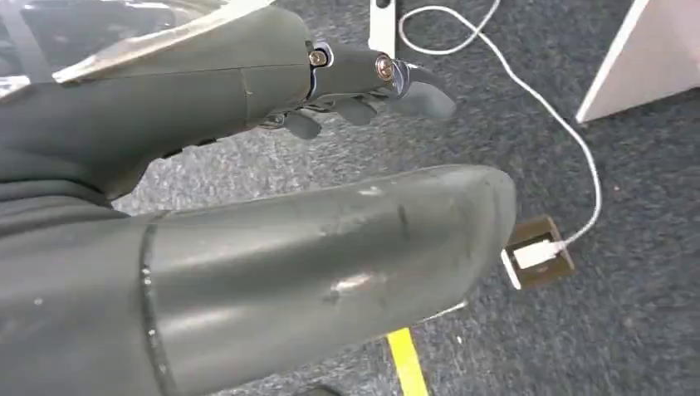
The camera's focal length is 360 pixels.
How far does the small floor socket at x=537, y=255 lie from the point of view of this shot (centimeters)?

68.8cm

How far does the spot at pixel x=172, y=171 lie from the point of view of this shot (centimeters)?

85.6cm

How far does the spot at pixel x=653, y=258 lie from the point of view of this shot (centimeters)?

66.0cm

